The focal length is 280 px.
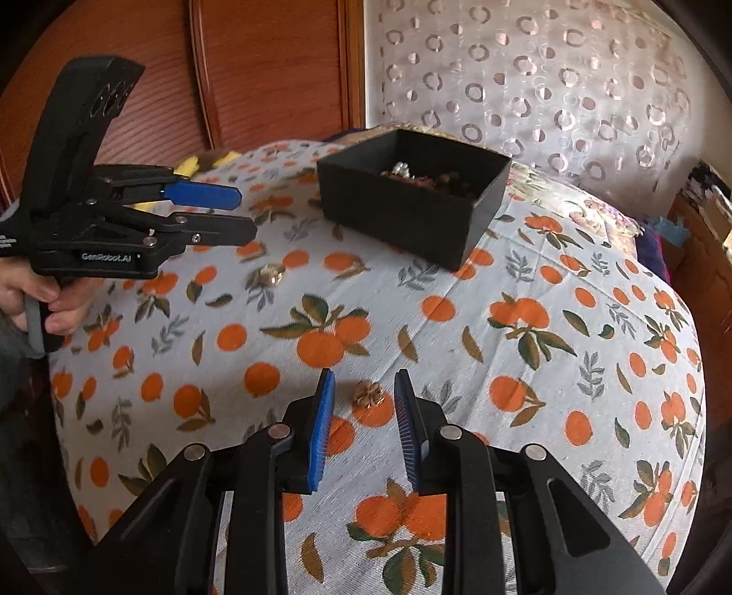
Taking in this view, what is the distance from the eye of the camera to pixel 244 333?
164 millimetres

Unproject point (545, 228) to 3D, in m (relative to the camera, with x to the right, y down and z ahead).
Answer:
(0.181, -0.081, 0.233)

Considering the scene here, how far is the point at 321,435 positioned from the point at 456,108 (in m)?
2.206

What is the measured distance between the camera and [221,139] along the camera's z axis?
0.730 meters

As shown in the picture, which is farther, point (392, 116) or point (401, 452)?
point (392, 116)

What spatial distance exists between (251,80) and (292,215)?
0.889 metres

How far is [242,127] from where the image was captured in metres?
0.771

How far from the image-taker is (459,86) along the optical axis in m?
1.432

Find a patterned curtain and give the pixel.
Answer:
[525,68]

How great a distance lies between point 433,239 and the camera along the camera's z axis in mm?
183

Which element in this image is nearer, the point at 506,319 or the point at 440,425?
the point at 440,425

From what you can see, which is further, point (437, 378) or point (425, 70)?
point (425, 70)

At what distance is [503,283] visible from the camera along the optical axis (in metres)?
0.185

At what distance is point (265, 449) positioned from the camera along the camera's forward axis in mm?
65

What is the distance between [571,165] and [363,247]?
203.6cm

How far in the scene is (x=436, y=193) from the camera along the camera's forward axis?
0.157 m

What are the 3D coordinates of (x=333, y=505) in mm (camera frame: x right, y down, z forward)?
(-14, 87, 103)

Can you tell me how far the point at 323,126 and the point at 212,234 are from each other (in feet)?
4.069
